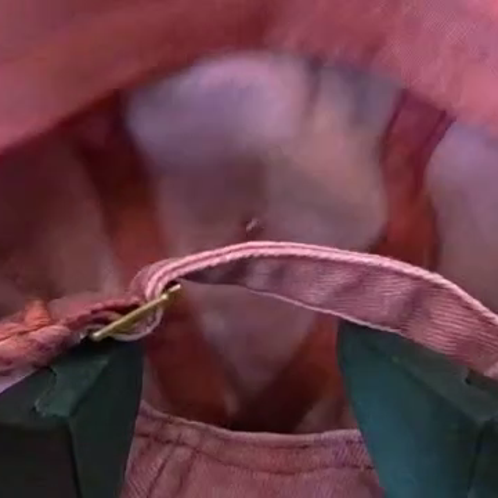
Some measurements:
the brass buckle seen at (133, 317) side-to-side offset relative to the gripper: 24 millimeters left.
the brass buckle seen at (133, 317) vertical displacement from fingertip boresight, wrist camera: 14 millimeters up.
